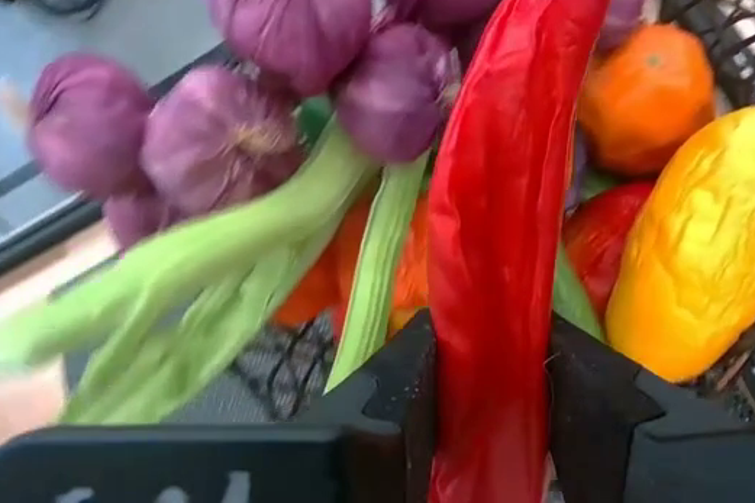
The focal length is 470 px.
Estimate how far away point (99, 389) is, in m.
0.17
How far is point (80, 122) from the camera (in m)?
0.16
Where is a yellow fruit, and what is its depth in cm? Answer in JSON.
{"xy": [710, 235], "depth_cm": 17.2}
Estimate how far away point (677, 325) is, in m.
0.17
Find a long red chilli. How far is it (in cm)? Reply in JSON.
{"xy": [509, 199], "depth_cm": 8.4}
